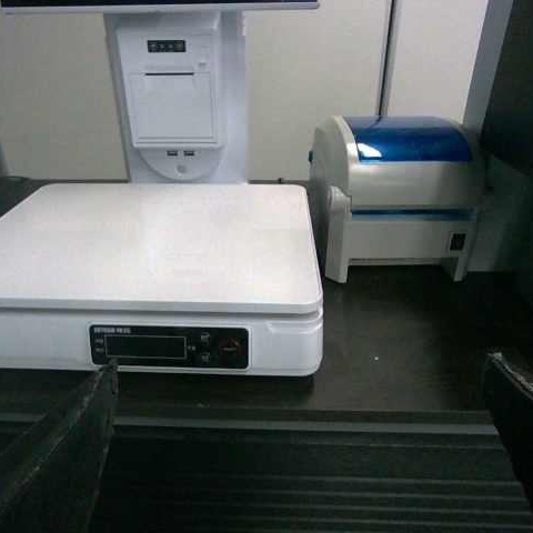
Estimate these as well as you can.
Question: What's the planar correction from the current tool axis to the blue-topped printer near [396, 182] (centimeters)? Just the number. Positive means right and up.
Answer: (13.6, -8.3)

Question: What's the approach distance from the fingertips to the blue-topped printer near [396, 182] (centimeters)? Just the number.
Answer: 39.5

